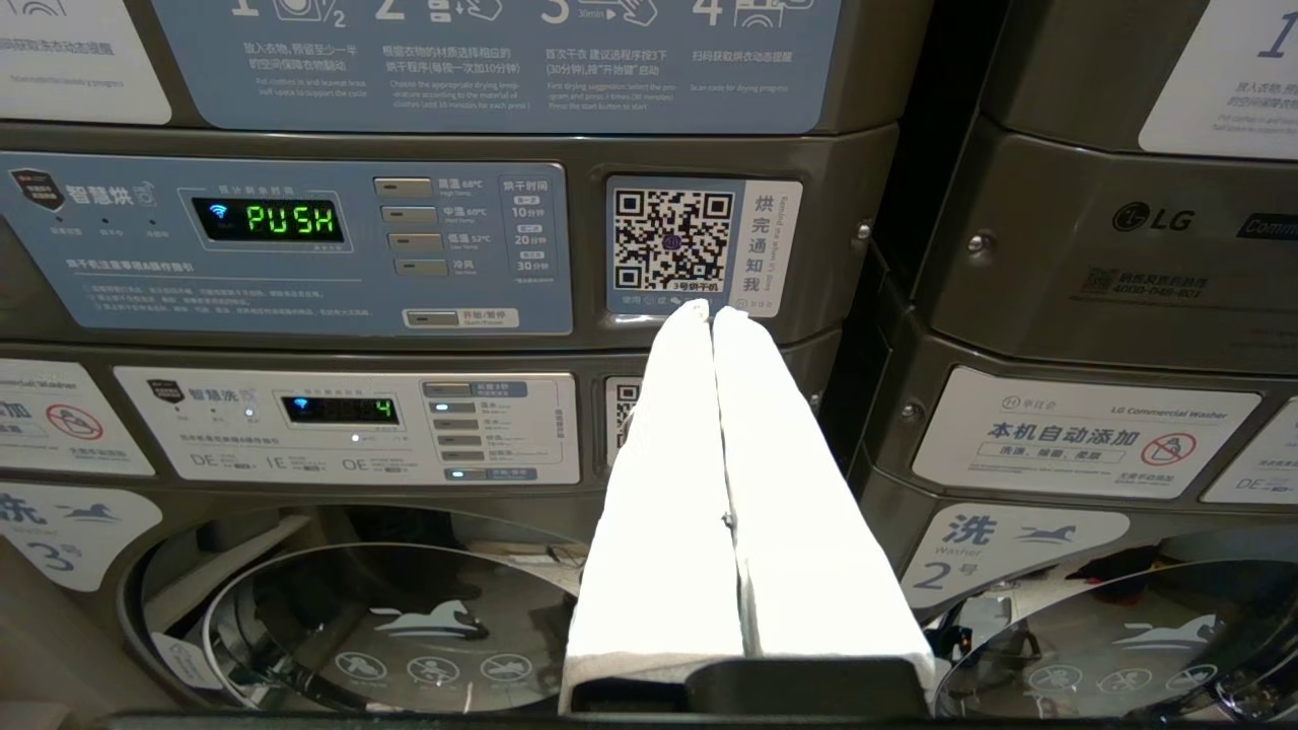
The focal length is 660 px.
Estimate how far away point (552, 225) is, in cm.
33.8
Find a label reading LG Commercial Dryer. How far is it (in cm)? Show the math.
Location: (1048, 437)
Endpoints: (930, 424), (1217, 450)
Size in pixels = sqrt((1217 - 930)^2 + (450 - 424)^2) = 288 px
Physical size ≈ 19.6 cm
Distance from the camera = focal length * physical size / size in pixels = 660 * 19.6 / 288 = 44.9 cm
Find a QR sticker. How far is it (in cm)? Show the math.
Location: (673, 224)
Endpoints: (614, 238), (729, 242)
Size in pixels = sqrt((729 - 614)^2 + (242 - 238)^2) = 115 px
Physical size ≈ 6.1 cm
Distance from the camera = focal length * physical size / size in pixels = 660 * 6.1 / 115 = 35.0 cm
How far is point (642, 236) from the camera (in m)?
0.35
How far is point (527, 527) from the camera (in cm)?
50.5
